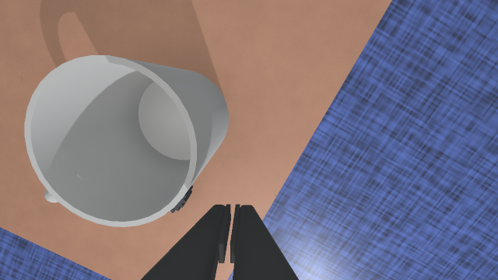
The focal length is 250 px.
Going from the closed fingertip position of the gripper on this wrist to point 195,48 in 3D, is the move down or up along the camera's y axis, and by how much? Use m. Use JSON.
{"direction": "up", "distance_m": 0.114}

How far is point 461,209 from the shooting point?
0.757 feet

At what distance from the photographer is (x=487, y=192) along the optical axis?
226 mm

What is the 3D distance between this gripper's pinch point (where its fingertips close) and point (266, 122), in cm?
11.0

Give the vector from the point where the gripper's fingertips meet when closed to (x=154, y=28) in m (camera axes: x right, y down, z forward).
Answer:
(-0.071, -0.129, 0.083)

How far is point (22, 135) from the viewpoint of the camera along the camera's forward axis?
0.783ft

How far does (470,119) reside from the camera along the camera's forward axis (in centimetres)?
21.4

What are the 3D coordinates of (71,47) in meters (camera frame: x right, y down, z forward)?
(-0.153, -0.080, 0.219)

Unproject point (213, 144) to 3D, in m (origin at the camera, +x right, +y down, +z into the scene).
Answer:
(-0.022, 0.003, 0.158)

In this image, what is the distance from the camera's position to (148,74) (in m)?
0.11

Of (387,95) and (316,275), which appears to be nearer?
(387,95)

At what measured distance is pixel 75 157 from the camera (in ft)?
0.48

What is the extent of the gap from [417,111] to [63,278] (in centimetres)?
38.5

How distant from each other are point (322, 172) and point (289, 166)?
0.03m

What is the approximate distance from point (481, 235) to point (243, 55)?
0.27m

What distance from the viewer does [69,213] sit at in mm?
254

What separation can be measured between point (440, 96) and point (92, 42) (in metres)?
0.29

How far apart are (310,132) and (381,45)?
0.293 ft

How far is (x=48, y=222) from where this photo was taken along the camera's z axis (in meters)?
0.26

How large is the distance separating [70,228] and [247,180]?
0.19 meters

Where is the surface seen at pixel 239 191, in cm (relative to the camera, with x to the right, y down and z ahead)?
(-0.9, 4.9, 23.9)

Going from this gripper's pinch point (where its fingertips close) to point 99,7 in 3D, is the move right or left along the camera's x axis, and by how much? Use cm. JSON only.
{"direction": "left", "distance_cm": 11.5}

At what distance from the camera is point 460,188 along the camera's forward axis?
0.744ft
